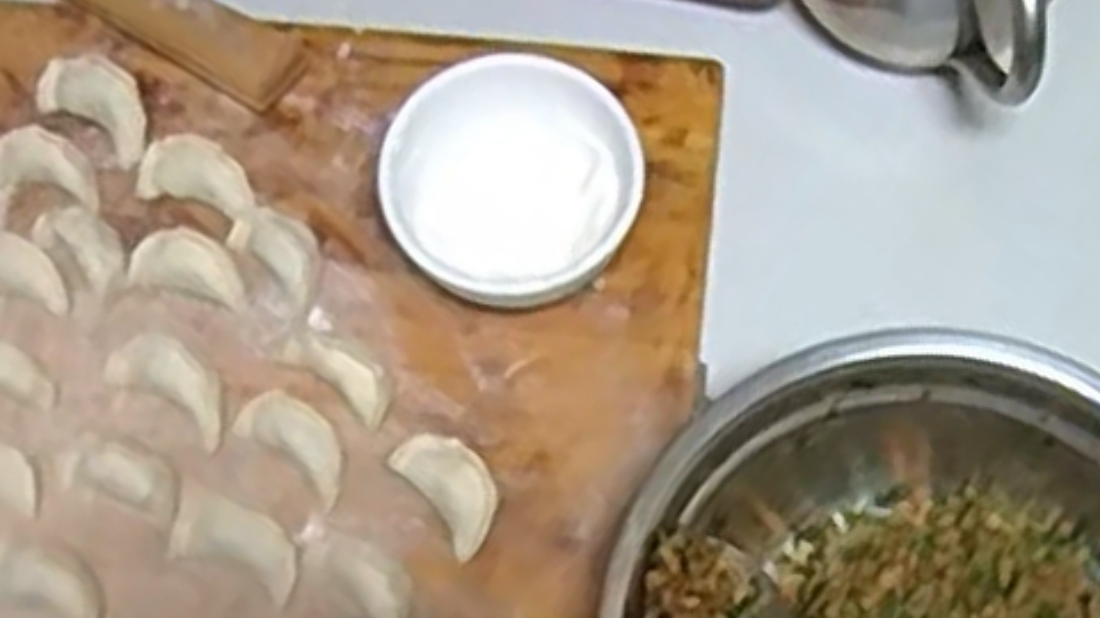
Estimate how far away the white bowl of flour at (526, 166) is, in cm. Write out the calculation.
Edge pixels: (375, 181), (645, 181)
Actual size ≈ 10.5 cm
Size in pixels = 645 − 375 = 270 px
Focal length ≈ 1540 px
Distance = focal length × actual size ÷ size in pixels = 1540 × 10.5 ÷ 270 = 59.9 cm
